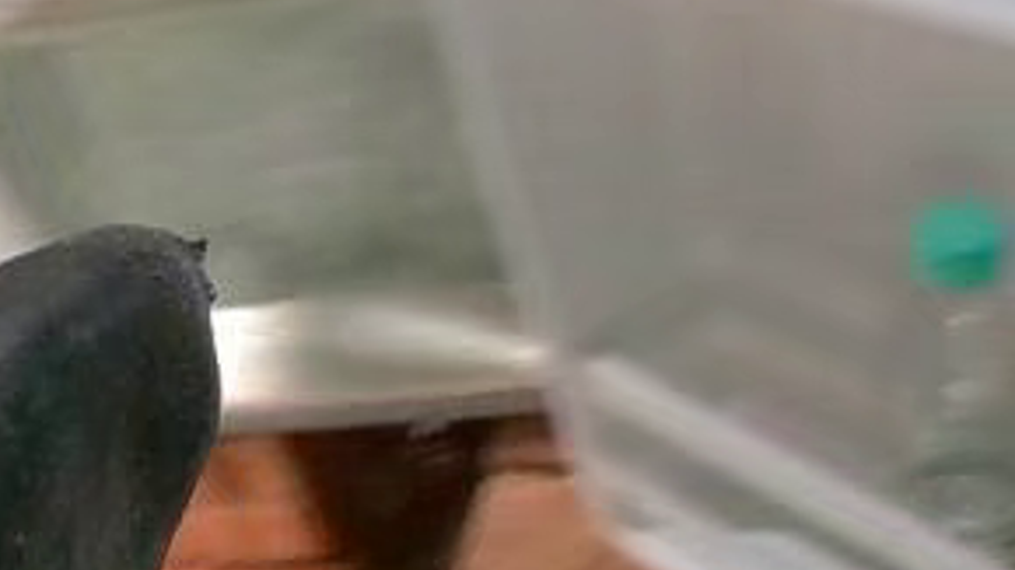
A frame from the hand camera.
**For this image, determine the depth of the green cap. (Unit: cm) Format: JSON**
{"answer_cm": 46}

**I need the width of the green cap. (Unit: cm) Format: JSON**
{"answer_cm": 3}

